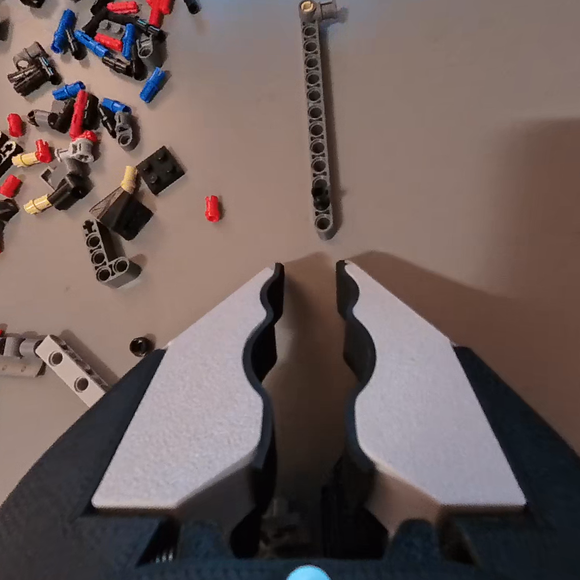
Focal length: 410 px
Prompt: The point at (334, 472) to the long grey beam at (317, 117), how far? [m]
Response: 0.136 m

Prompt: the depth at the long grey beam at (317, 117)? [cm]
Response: 17.1 cm

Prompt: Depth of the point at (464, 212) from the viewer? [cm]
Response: 14.9 cm

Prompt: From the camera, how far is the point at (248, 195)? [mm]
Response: 172 mm

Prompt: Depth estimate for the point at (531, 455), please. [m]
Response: 0.066 m

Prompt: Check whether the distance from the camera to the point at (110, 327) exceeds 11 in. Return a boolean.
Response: false

